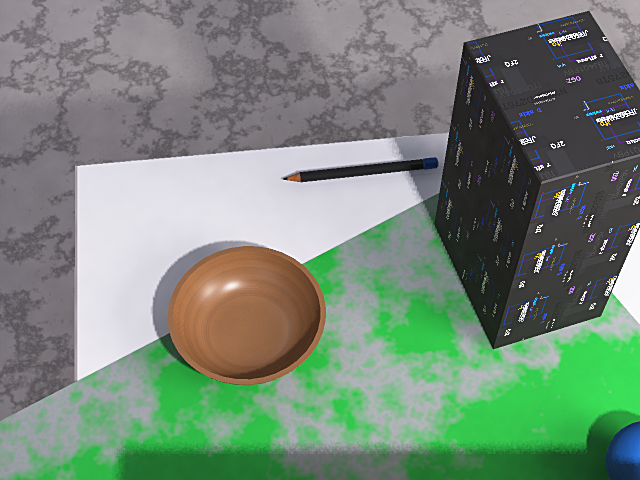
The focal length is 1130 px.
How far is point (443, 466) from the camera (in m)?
0.60
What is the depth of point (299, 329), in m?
0.64
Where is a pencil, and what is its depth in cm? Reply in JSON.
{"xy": [364, 170], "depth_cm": 70.1}
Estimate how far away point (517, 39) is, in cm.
55.1
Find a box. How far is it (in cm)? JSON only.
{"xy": [541, 176], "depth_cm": 50.7}
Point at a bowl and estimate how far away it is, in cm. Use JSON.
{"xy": [246, 315], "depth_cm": 64.7}
